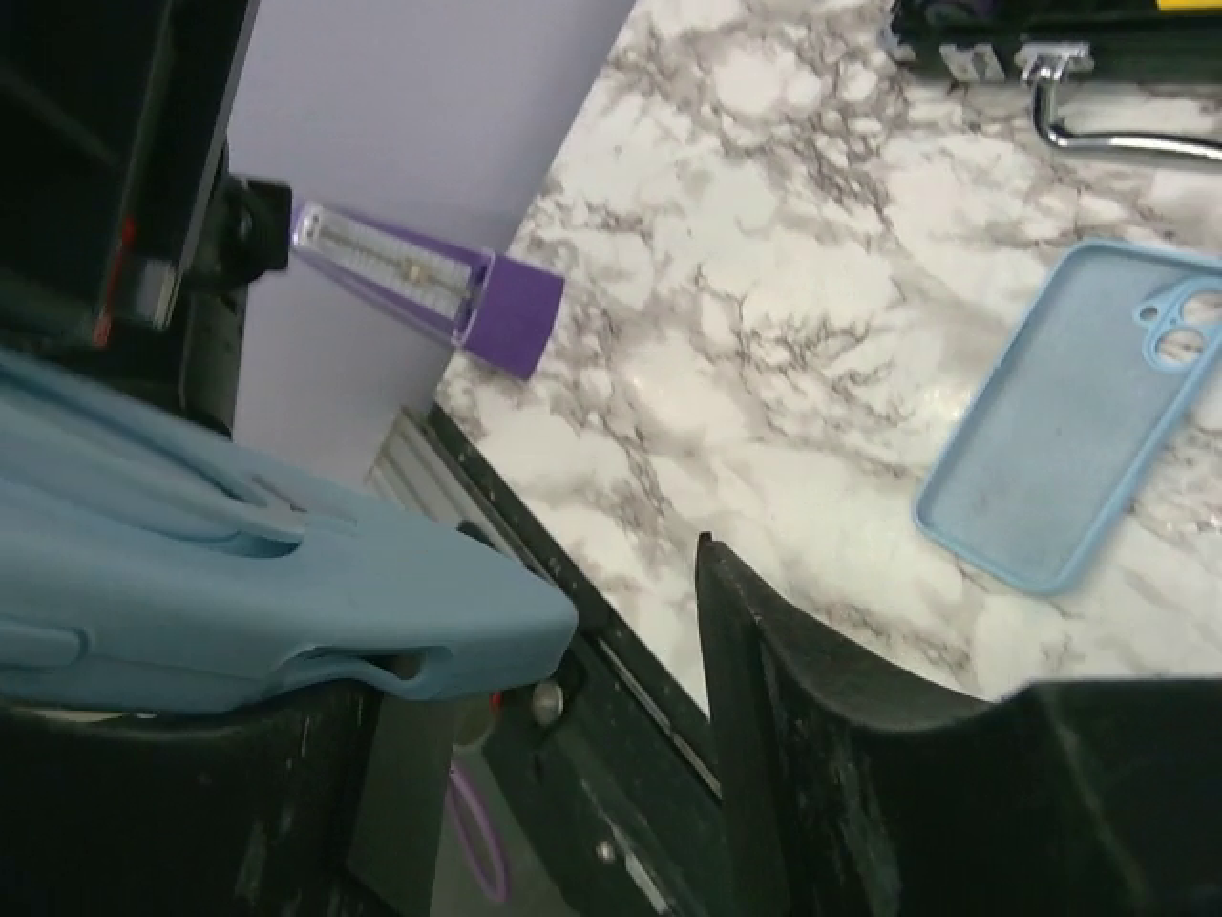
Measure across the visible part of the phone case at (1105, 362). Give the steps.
Actual size ≈ 15.2 cm
Endpoints: (981, 567), (1173, 252)
Apparent size = √((1173 - 981)² + (567 - 252)²) = 369 px
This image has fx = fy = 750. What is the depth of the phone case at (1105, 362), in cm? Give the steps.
Depth = focal length · actual size / apparent size = 750 · 15.2 / 369 = 30.9 cm
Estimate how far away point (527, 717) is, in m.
0.519
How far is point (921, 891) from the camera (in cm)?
5.5
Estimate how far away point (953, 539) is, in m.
0.345
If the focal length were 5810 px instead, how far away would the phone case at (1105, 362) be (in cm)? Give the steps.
Depth = focal length · actual size / apparent size = 5810 · 15.2 / 369 = 239.3 cm
